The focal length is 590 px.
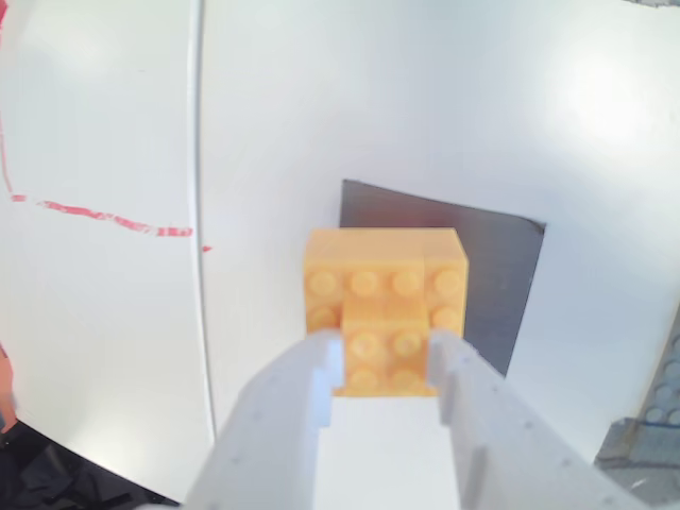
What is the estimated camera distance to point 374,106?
0.136 metres

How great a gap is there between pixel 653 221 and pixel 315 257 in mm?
82

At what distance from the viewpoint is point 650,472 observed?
0.494 ft

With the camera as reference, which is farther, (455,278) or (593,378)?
(593,378)

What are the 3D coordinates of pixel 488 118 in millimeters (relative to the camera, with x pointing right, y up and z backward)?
(27, 27, -131)

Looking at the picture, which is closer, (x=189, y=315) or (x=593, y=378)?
(x=593, y=378)

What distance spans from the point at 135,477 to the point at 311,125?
7.05 inches

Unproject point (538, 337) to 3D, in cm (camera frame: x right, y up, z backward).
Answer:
(4.4, -2.8, -14.7)

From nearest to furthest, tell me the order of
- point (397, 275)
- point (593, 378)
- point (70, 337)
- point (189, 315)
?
point (397, 275) < point (593, 378) < point (189, 315) < point (70, 337)

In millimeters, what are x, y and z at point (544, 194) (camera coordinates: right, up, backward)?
(41, 9, -134)

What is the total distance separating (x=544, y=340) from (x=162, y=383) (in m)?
0.129

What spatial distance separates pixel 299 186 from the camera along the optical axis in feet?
0.487

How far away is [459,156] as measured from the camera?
0.136 meters

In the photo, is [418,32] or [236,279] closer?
[418,32]

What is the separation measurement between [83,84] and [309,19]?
77mm

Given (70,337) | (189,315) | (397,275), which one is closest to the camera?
(397,275)

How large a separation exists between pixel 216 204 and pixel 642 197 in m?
0.113

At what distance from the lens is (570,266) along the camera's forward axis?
138 millimetres

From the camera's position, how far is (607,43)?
0.117 meters

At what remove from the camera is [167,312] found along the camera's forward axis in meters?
0.174

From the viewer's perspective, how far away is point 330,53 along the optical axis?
133 mm

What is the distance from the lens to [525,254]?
140mm
